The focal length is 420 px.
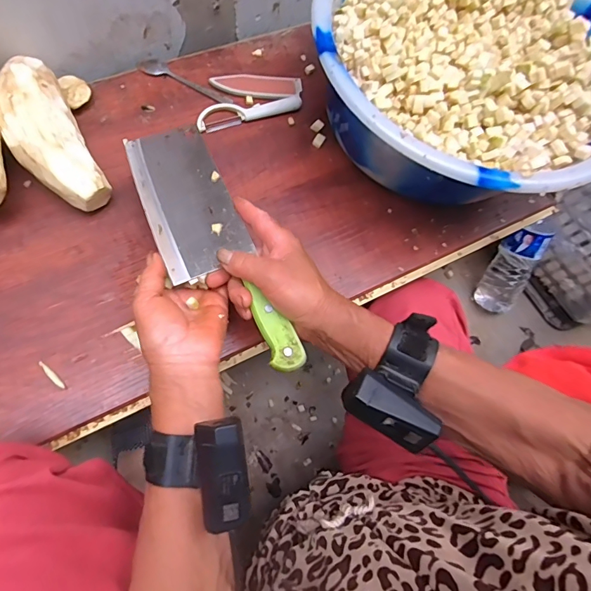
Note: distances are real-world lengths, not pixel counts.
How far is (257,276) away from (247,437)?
0.400 meters

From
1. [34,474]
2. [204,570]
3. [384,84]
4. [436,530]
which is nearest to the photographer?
[34,474]

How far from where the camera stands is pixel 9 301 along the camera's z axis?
392 millimetres

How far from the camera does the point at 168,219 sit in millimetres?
387

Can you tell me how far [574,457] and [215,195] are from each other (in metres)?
0.348

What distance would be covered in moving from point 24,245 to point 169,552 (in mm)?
332

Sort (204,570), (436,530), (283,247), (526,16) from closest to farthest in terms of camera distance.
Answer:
(204,570) → (436,530) → (283,247) → (526,16)

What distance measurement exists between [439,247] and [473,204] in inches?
3.20

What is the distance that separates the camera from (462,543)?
298 millimetres

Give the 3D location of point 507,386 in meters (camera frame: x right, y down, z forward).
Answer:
(0.152, 0.066, 0.338)

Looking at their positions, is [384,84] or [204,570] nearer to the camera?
[204,570]

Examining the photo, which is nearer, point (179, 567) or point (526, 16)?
point (179, 567)

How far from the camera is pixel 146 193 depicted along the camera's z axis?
1.298 feet

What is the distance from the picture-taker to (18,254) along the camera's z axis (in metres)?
0.405

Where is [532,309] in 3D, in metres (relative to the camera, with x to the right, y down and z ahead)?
(0.417, 0.021, 0.829)

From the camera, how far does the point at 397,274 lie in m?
0.507

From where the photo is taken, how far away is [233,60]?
0.544 meters

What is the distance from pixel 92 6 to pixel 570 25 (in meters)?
0.540

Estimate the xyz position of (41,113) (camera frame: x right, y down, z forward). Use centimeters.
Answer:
(-25.9, -18.5, 38.3)

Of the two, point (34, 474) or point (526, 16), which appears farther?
point (526, 16)

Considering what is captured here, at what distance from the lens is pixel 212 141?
50.4cm

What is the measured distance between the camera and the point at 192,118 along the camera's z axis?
1.642 feet

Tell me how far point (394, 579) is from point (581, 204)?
60.6 cm
